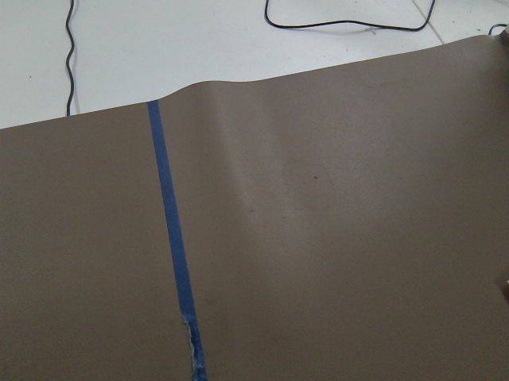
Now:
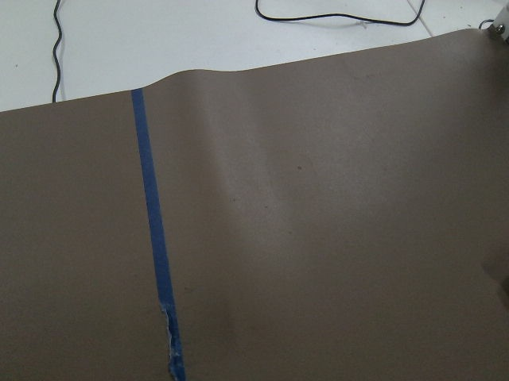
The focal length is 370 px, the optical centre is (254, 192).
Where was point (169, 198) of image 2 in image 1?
[188, 210]
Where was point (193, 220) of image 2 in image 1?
[212, 231]
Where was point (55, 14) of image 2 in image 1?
[67, 25]
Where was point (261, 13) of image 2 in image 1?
[270, 20]
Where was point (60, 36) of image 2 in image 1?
[72, 47]
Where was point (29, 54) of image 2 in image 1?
[43, 66]
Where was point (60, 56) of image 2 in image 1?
[73, 67]
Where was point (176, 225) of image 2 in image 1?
[195, 236]
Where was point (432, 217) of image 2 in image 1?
[449, 226]
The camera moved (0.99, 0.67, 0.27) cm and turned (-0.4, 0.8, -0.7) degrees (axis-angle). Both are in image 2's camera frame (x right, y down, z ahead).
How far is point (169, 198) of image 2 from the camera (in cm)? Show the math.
Match in image 1: (188, 210)
Lens distortion: small
Without the rotation = (188, 210) rotated by (0.4, -0.8, 0.7) degrees = (182, 207)
Parallax in x = 182 - 169 = 13 px
Pixels from centre = 182 - 254 = -72 px
Depth = (focal length × move right - pixels from centre × move ahead) / parallax = (370 × 0.99 - (-72) × 0.27) / 13 = (366.3 - (-19.44)) / 13 = 385.74 / 13 = 29.7 cm
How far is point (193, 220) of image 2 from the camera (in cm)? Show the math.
Match in image 1: (212, 231)
Lens distortion: small
Without the rotation = (212, 231) rotated by (0.4, -0.8, 0.7) degrees = (206, 228)
Parallax in x = 206 - 193 = 13 px
Pixels from centre = 206 - 254 = -48 px
Depth = (focal length × move right - pixels from centre × move ahead) / parallax = (370 × 0.99 - (-48) × 0.27) / 13 = (366.3 - (-12.96)) / 13 = 379.26 / 13 = 29.2 cm
